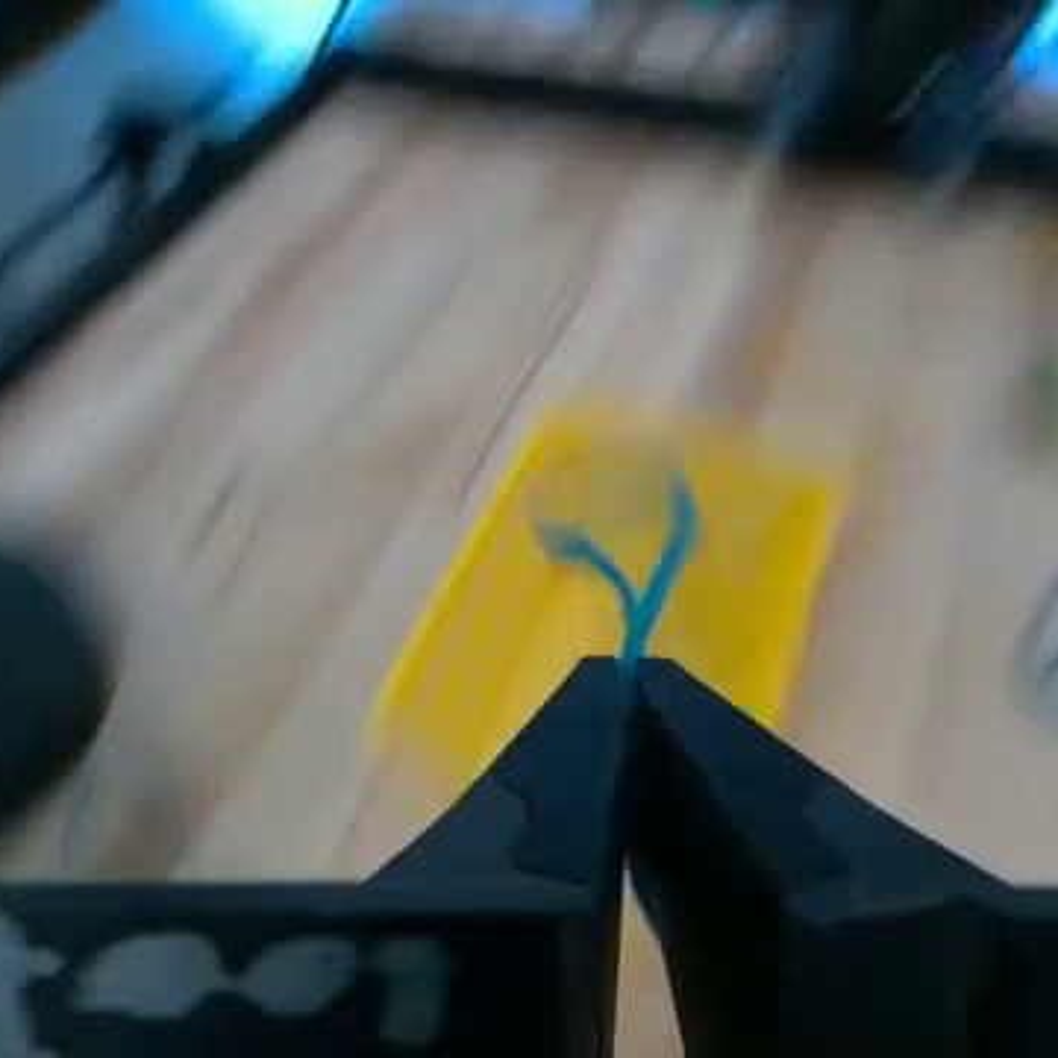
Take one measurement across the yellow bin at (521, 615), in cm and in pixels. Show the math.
Physical size ≈ 13.8 cm
Edge pixels: (453, 563), (794, 666)
Size in the image = √((794 − 453)² + (666 − 563)²) = 356 px
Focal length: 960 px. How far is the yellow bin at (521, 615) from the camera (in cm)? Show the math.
Depth = focal length × physical size ÷ size in the image = 960 × 13.8 ÷ 356 = 37.2 cm
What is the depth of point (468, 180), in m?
0.58
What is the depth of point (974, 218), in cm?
53.6
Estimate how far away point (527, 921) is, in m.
0.04
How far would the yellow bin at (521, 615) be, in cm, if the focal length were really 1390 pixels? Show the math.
Depth = focal length × physical size ÷ size in the image = 1390 × 13.8 ÷ 356 = 53.9 cm
